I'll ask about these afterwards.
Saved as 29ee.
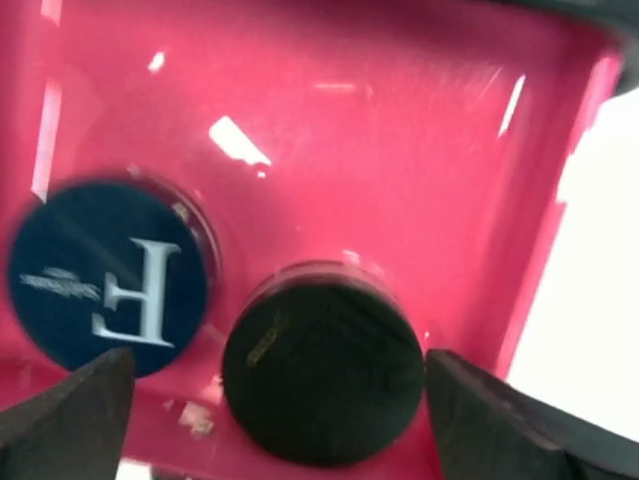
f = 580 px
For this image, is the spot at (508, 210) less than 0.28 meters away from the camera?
yes

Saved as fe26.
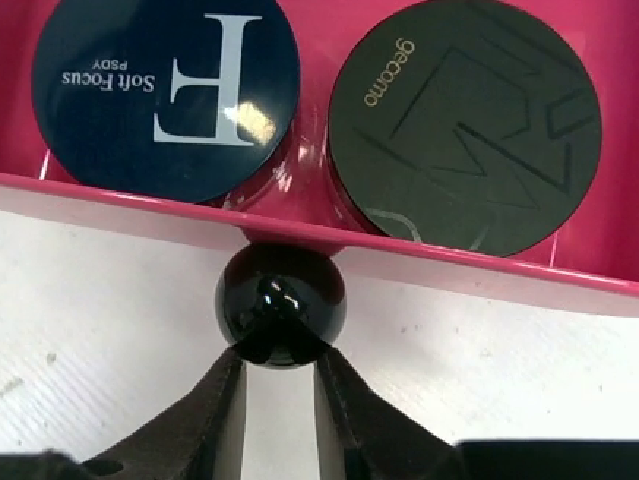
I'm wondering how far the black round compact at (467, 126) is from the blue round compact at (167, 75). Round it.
0.07 meters

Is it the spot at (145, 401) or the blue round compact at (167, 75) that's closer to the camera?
the blue round compact at (167, 75)

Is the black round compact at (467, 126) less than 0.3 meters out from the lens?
yes

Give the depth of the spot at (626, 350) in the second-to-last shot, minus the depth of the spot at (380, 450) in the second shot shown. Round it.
0.23 meters

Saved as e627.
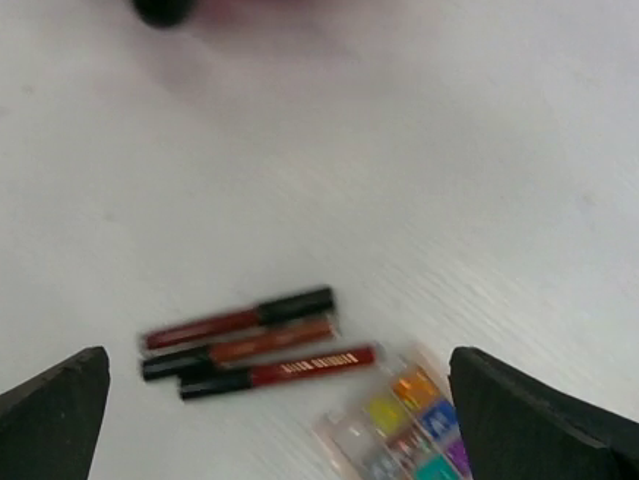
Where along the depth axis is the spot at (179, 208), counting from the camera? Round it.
0.31 meters

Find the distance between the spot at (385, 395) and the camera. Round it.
0.28 meters

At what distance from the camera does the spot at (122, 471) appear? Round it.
0.29 meters

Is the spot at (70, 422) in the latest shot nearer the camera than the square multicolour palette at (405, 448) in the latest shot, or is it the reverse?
the spot at (70, 422) in the latest shot

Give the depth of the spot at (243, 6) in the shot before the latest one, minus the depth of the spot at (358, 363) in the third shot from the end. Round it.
-0.04 meters

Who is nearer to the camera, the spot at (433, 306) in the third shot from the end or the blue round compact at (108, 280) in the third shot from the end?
the blue round compact at (108, 280) in the third shot from the end

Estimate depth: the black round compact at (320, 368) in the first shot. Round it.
0.17 meters

